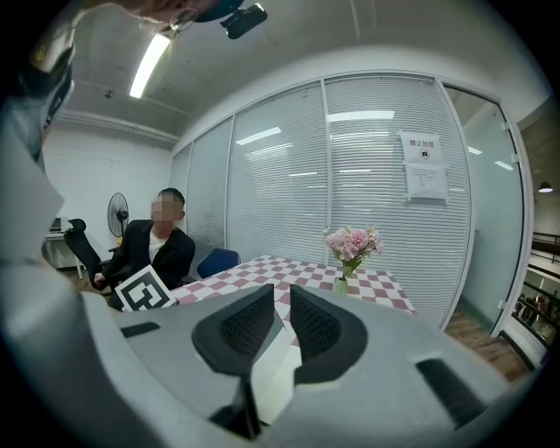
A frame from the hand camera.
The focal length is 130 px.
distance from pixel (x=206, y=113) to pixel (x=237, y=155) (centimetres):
142.6
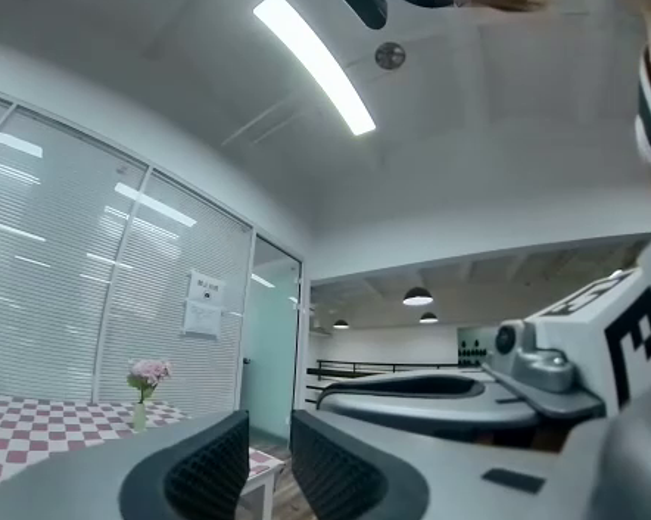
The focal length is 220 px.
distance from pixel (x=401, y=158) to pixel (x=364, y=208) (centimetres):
85.0
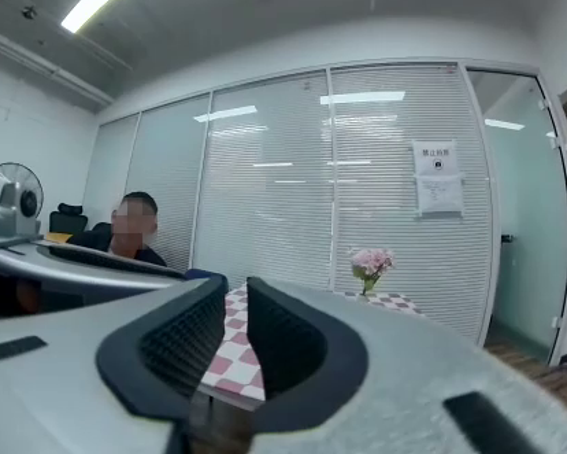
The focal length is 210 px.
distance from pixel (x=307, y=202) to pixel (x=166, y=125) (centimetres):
169.5
